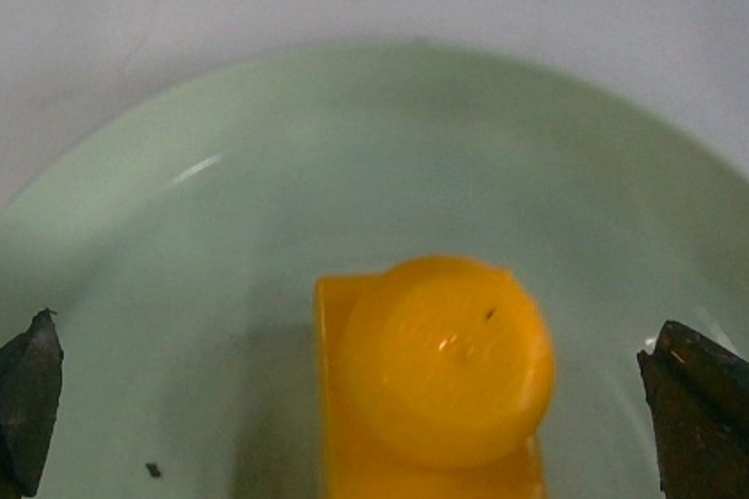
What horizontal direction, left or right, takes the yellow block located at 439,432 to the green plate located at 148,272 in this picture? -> left
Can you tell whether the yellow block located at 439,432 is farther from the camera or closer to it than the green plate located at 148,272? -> closer
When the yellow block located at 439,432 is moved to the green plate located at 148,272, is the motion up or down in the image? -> up
